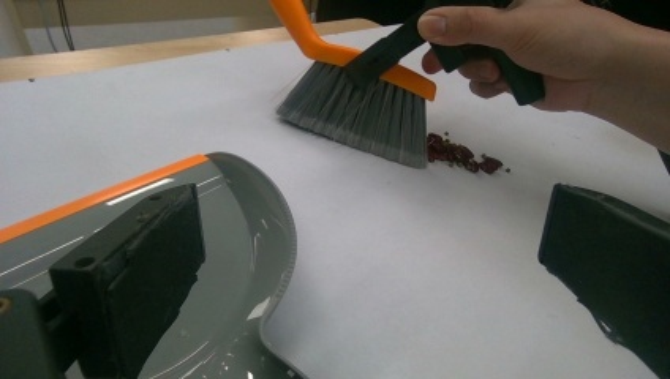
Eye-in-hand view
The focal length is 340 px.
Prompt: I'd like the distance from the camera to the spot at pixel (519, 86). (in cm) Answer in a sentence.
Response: The spot at pixel (519, 86) lies at roughly 25.6 cm from the camera.

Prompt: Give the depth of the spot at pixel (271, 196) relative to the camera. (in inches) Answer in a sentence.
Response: Along the camera's viewing axis, the spot at pixel (271, 196) is 8.3 in out.

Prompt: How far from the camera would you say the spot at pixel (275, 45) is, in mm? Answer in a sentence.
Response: Measured from the camera, the spot at pixel (275, 45) is 472 mm away.

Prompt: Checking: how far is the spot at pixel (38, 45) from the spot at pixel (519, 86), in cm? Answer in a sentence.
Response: The spot at pixel (38, 45) and the spot at pixel (519, 86) sit about 156.8 cm from each other.

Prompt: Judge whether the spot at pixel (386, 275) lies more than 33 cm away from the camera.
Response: No.

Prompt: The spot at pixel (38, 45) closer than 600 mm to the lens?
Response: No.

